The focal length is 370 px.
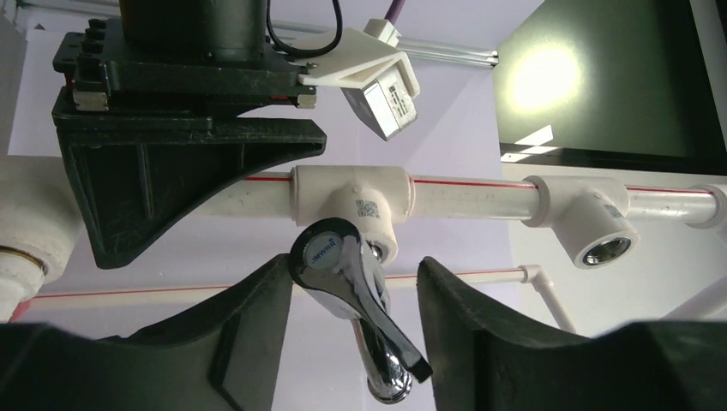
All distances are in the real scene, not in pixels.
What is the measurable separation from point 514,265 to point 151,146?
2.574 feet

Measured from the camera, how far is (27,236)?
155mm

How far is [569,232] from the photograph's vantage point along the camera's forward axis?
0.220 metres

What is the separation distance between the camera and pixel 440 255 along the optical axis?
76.4 cm

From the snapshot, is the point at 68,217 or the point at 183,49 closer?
the point at 183,49

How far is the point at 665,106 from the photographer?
125.3 cm

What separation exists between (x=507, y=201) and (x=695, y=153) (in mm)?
1475

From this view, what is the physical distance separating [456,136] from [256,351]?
2.601 ft

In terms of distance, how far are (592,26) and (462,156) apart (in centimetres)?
89.5

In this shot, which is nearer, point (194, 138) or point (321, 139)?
point (194, 138)

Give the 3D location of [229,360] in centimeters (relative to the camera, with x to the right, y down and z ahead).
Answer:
(-2.4, 2.8, 6.9)

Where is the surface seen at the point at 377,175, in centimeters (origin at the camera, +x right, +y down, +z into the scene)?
(1.0, -1.8, 19.8)

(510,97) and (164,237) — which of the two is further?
(510,97)

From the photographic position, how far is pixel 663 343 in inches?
1.27

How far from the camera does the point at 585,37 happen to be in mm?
1249

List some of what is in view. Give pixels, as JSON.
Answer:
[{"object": "silver water faucet", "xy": [351, 282]}]

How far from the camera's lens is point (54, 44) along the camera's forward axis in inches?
25.68

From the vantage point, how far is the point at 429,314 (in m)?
0.101
